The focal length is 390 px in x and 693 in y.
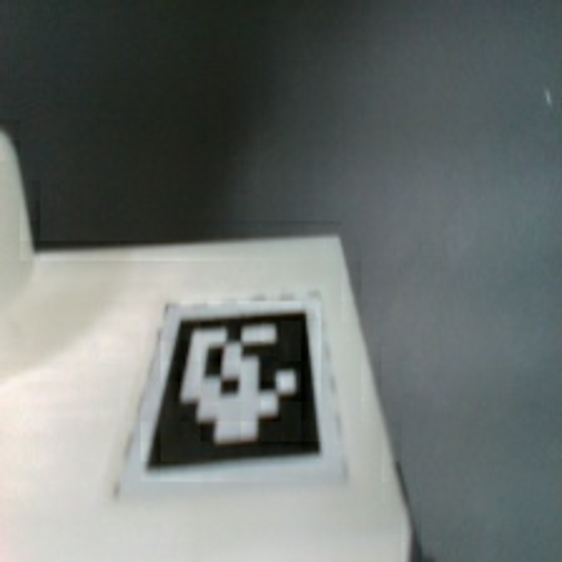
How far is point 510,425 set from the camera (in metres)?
0.154

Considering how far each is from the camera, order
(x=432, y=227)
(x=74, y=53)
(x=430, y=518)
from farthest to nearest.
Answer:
(x=430, y=518) → (x=432, y=227) → (x=74, y=53)

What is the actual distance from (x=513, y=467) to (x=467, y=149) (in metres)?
0.080

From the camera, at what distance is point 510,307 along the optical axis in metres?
0.142

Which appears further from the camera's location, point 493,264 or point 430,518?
point 430,518

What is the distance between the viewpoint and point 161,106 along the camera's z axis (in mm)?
117

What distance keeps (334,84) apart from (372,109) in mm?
13

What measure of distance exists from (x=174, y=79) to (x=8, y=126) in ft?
0.160

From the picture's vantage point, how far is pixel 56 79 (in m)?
0.114

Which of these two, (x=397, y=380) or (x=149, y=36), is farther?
(x=397, y=380)

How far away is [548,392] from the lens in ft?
0.499

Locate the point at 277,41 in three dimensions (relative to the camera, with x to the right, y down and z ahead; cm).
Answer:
(-0.2, -3.9, 11.6)

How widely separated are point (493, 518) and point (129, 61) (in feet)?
0.547

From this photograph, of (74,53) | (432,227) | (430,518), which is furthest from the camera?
(430,518)

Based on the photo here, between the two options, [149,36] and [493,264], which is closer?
[149,36]

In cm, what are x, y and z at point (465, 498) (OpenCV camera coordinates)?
(7.3, 5.0, 16.1)

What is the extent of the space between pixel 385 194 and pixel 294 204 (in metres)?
0.030

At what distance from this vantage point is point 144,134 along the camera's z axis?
0.119 metres

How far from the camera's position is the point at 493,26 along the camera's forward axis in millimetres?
120

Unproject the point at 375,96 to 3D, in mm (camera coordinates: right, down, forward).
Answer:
(28, -31, 122)

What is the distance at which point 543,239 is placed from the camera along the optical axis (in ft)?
0.450

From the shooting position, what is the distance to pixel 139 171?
0.121m
